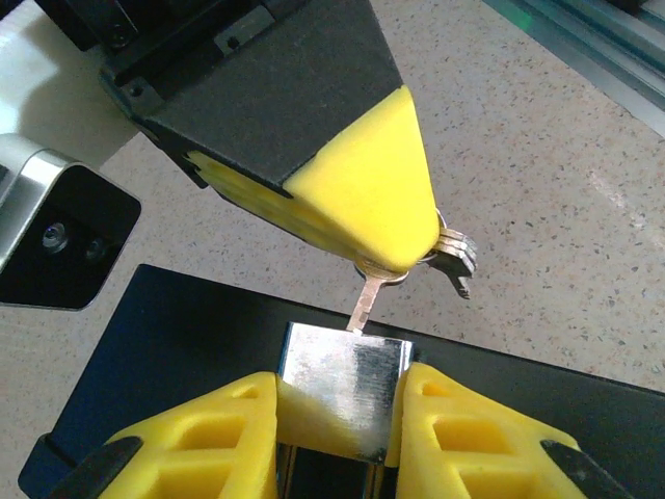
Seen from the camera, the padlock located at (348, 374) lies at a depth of 86 millimetres.
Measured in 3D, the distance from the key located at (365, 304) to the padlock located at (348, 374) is 18 millimetres.
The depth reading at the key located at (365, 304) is 97 millimetres.
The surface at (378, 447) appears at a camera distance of 81 millimetres.
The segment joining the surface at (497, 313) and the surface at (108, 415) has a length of 223 millimetres.
